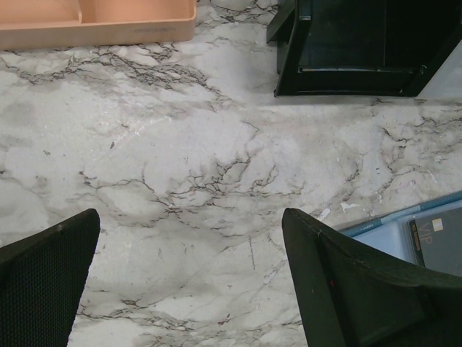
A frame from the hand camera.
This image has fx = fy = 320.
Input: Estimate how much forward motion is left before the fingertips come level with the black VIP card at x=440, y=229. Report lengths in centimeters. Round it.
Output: 6 centimeters
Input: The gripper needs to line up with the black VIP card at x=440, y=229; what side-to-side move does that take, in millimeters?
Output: Right 225 millimeters
